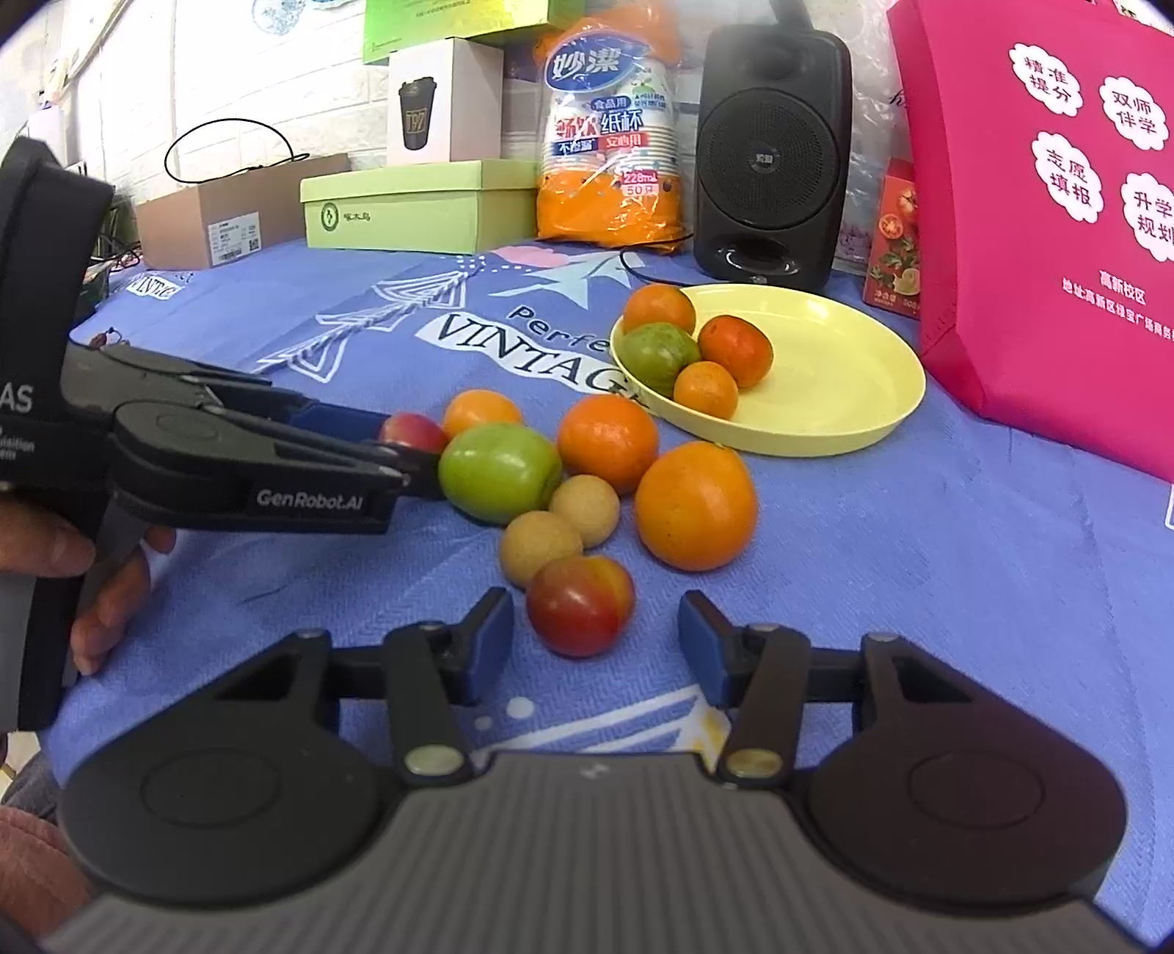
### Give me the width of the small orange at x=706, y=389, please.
30 mm.

